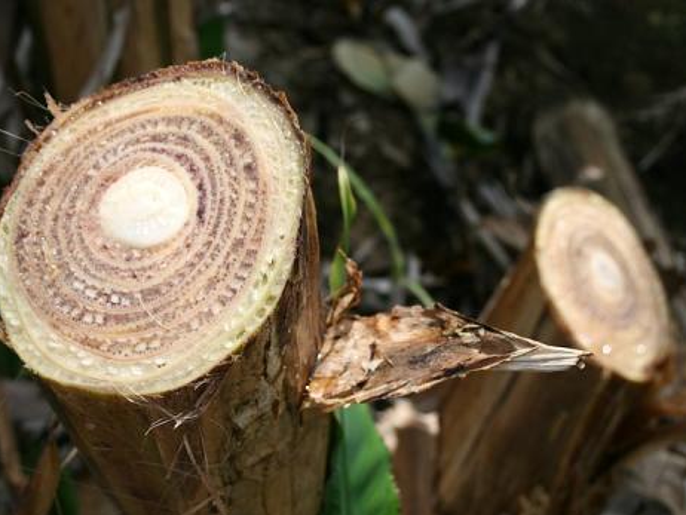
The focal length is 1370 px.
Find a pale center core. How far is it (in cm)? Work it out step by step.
Location: (144, 208)
Endpoints: (101, 223), (187, 193)
Span in pixels = √((187 − 101)² + (223 − 193)²) = 91 px
Actual span ≈ 3.7 cm
Depth = focal length × actual span / span in pixels = 1370 × 3.7 / 91 = 55.7 cm
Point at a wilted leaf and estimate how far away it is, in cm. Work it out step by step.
Location: (416, 353)
Endpoints: (315, 368), (585, 353)
Span in pixels = √((585 − 315)² + (368 − 353)²) = 270 px
Actual span ≈ 11.8 cm
Depth = focal length × actual span / span in pixels = 1370 × 11.8 / 270 = 59.9 cm
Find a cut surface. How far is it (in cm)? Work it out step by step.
Location: (150, 230)
Endpoints: (37, 373), (263, 85)
Span in pixels = √((263 − 37)² + (373 − 85)²) = 366 px
Actual span ≈ 14.7 cm
Depth = focal length × actual span / span in pixels = 1370 × 14.7 / 366 = 55.0 cm
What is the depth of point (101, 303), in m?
0.54
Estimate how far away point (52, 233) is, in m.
0.55
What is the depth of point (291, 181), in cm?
54.8
